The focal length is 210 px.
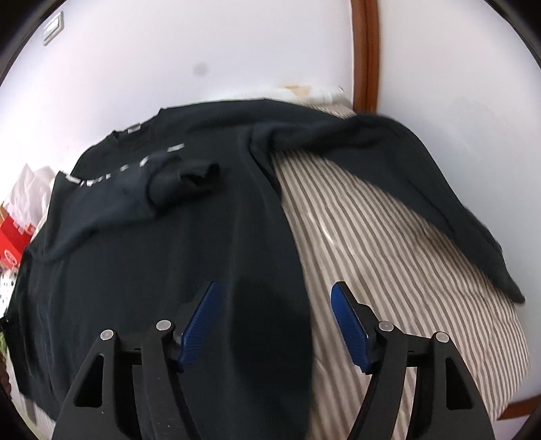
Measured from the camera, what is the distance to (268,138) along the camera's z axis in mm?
253

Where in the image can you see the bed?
(389, 257)

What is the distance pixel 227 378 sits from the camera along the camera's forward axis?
4.27 inches

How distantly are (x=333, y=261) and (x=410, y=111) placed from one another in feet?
1.383

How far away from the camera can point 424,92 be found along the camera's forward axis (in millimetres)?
274

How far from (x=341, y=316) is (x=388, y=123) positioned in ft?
0.723

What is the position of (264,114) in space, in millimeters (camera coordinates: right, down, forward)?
(-18, -191, 319)

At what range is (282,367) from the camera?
11.2 cm

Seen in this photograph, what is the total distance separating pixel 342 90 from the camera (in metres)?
0.437

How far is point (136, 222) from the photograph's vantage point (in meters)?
0.189

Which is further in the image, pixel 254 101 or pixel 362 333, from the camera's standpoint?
pixel 254 101

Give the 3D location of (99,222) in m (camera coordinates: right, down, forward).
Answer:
(-0.216, -0.007, 0.191)

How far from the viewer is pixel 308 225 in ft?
0.570

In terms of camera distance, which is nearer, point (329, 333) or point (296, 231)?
point (329, 333)

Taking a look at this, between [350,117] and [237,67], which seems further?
[237,67]

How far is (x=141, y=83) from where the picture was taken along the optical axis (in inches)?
13.19

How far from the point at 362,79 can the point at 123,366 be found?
63.4 cm

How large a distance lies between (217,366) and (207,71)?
540 millimetres
